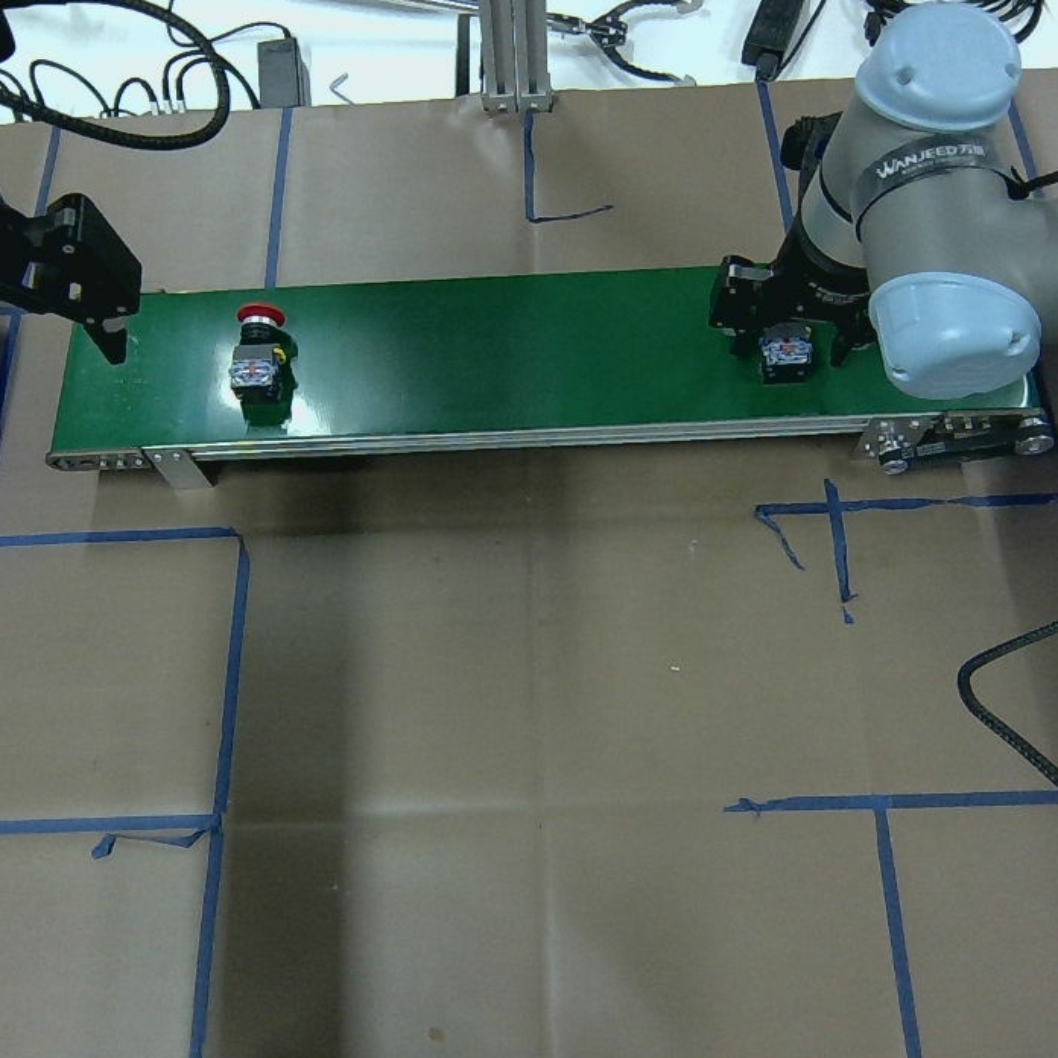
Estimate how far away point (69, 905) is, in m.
0.78
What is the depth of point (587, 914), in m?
0.75
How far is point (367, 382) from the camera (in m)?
0.87
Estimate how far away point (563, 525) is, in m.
0.88
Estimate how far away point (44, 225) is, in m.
0.47
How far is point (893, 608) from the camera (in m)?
0.83
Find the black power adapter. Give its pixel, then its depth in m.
(776, 17), 1.209 m
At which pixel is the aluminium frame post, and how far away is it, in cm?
(514, 22), 97.2 cm
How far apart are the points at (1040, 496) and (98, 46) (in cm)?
114.0
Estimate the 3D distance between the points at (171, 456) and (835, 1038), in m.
0.66
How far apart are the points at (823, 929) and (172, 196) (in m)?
0.88
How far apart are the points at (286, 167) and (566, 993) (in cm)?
79.7
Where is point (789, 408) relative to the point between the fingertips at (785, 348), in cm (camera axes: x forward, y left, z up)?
-1.3, 0.0, -4.9
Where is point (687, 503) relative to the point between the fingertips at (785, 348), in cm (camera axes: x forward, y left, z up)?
3.5, 7.2, -12.3
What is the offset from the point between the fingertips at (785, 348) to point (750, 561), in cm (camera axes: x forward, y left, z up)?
1.3, 2.5, -17.0
